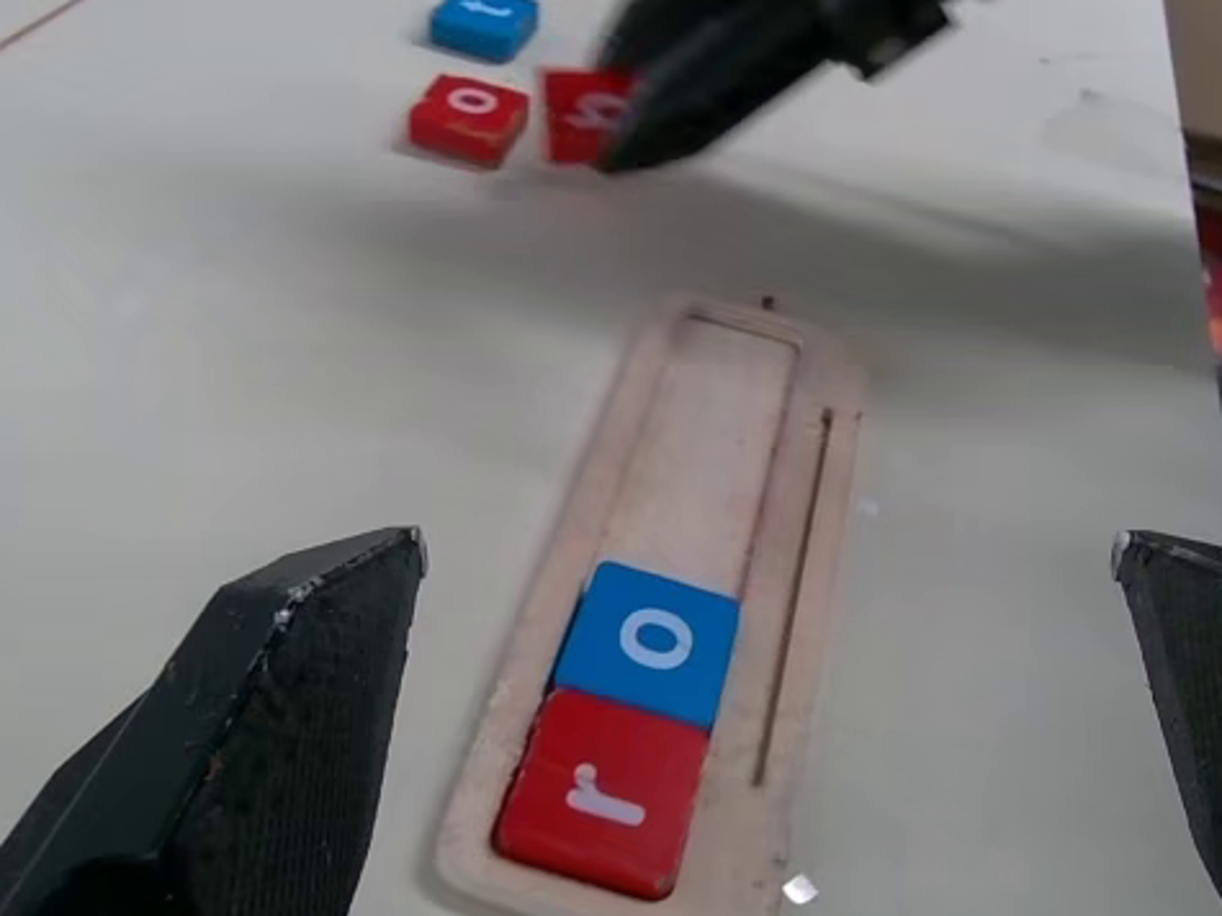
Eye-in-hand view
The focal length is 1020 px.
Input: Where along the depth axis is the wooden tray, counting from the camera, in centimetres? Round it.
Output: 24 centimeters.
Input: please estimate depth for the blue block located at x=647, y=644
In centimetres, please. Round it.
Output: 20 centimeters.
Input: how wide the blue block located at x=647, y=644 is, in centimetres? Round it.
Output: 3 centimeters.
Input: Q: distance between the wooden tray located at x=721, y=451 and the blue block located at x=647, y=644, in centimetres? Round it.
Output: 6 centimeters.
